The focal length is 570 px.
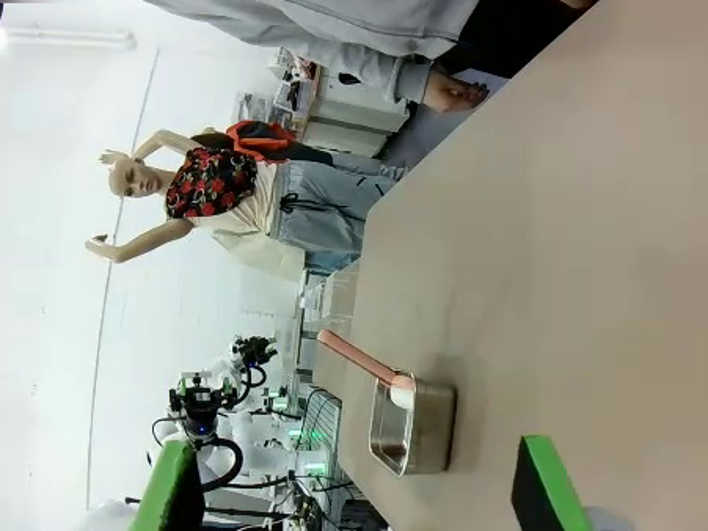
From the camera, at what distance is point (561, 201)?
1.644 ft

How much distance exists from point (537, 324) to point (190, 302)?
3979 mm

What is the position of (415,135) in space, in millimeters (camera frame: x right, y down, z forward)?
(463, -993, 4272)

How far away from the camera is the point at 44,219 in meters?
3.98

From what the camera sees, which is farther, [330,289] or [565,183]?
[330,289]

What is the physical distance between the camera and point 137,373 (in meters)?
4.05

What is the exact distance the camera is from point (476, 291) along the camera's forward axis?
659 mm

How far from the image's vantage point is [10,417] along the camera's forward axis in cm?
369.1

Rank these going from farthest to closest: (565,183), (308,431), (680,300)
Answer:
(308,431), (565,183), (680,300)

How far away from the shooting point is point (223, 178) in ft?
6.37

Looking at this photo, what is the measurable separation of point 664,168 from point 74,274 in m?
4.33

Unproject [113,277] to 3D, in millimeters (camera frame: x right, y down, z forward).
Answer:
(-1824, 72, 4075)

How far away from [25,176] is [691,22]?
464.7cm

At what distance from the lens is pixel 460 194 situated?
0.76 meters

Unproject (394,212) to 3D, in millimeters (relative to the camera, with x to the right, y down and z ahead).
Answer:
(79, -103, 1104)

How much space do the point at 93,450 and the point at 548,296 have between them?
4.23 m

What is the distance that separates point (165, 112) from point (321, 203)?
2.99 metres

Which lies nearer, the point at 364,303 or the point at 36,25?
the point at 364,303

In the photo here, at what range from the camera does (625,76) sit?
1.369 feet

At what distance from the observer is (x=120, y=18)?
13.805ft

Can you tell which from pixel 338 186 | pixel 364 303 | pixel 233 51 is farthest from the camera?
pixel 233 51

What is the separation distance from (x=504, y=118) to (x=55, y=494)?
14.360 feet

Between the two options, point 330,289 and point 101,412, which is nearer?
point 330,289
